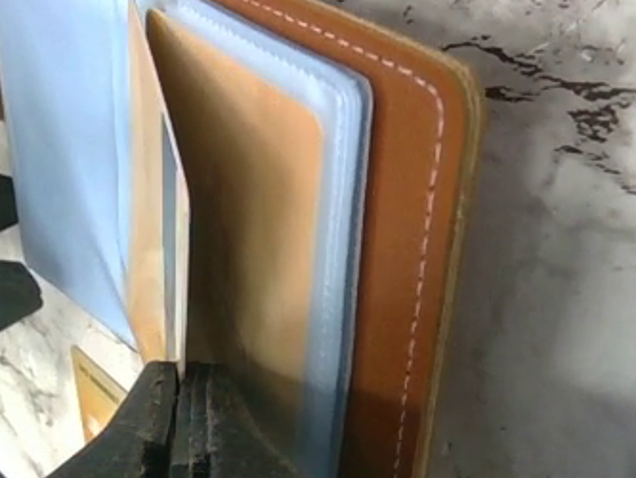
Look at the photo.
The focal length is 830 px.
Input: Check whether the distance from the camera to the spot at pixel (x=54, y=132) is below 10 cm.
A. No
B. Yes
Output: A
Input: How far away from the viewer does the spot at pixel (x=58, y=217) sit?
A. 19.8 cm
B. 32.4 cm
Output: A
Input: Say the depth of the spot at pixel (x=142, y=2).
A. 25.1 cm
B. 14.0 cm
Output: B
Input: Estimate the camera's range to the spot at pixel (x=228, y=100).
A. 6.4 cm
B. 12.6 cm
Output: B
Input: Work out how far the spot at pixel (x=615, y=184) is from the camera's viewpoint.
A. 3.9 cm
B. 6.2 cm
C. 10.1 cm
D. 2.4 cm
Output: C
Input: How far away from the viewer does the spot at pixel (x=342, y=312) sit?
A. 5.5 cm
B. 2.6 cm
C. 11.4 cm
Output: C
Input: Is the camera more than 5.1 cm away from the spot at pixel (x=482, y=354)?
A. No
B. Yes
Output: B
